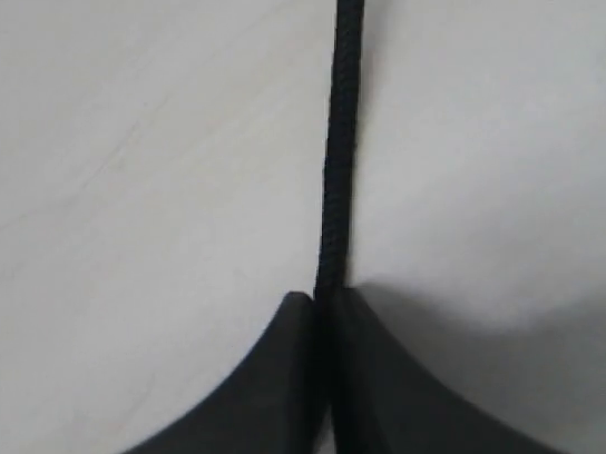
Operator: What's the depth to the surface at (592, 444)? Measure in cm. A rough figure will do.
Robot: 10 centimeters or so.
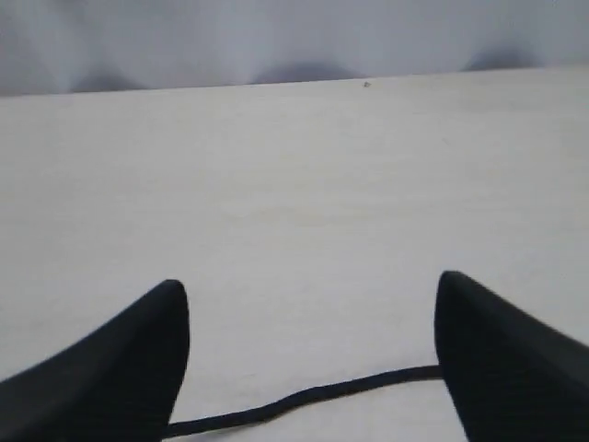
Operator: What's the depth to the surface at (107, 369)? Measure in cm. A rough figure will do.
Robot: 8 centimeters or so.
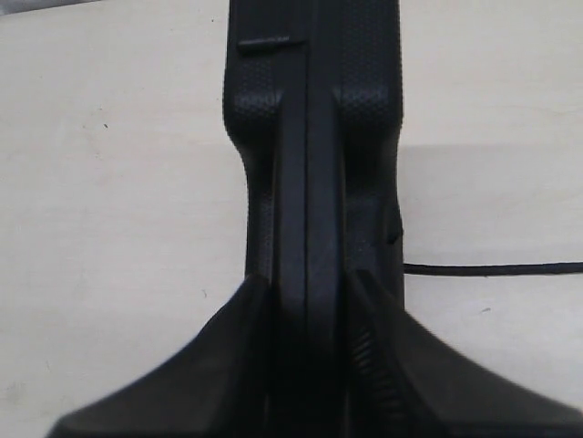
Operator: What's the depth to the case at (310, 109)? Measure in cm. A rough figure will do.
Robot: 13 centimeters or so.
